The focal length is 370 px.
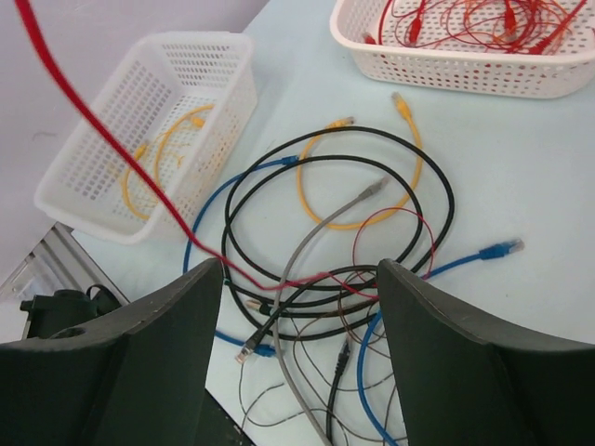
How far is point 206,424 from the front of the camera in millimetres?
415

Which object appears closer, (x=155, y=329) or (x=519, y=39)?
(x=155, y=329)

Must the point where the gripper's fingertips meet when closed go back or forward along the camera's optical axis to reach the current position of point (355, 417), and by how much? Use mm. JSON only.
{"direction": "forward", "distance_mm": 219}

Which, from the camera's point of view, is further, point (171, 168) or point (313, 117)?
point (171, 168)

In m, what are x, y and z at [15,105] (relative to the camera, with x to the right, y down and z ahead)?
(-0.435, -0.182, 0.547)

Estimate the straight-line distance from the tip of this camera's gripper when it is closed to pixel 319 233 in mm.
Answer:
321

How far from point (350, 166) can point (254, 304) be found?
22.2 centimetres

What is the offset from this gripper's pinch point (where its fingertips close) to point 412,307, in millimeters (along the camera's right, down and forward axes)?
(32, 6, -47)

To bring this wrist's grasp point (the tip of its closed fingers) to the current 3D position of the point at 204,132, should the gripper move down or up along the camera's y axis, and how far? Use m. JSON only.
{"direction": "up", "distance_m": 0.138}

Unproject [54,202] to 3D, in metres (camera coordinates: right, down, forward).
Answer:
(-0.380, -0.036, 0.553)

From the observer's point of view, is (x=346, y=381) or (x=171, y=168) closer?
(x=346, y=381)

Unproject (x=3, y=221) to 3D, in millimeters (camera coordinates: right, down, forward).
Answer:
(-502, -6, 605)

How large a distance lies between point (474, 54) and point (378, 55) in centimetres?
12.1

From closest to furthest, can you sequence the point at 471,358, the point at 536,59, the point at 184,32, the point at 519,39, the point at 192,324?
1. the point at 471,358
2. the point at 192,324
3. the point at 536,59
4. the point at 519,39
5. the point at 184,32

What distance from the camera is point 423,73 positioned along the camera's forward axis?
0.469 meters

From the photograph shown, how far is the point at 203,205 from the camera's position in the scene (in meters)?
0.553

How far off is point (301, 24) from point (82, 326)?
69.5cm

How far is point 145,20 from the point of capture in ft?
2.048

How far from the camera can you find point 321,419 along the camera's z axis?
0.379 m

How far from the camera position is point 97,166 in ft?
1.987

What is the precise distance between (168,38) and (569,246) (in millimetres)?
645

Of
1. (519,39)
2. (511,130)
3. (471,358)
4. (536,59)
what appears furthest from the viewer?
(519,39)

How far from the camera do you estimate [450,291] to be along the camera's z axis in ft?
1.269

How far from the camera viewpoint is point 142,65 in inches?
24.77

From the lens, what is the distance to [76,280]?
1.926 ft

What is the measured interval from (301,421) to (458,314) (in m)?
0.354

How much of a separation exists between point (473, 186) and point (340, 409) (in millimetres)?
291
